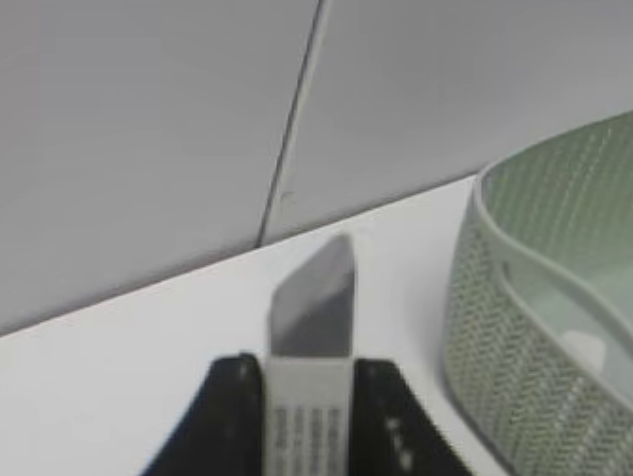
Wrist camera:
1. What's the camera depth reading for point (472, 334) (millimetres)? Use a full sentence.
From the viewpoint of this photo, point (472, 334) is 344 millimeters away.
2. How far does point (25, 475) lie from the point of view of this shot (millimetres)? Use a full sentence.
Point (25, 475) lies at roughly 311 millimeters from the camera.
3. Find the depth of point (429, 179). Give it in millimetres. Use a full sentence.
As far as I can tell, point (429, 179) is 477 millimeters from the camera.
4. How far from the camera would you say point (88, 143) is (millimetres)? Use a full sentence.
The scene depth at point (88, 143) is 313 millimeters.
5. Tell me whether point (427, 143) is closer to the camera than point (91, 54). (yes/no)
No.
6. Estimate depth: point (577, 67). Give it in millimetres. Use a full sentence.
The distance between the lens and point (577, 67) is 493 millimeters.
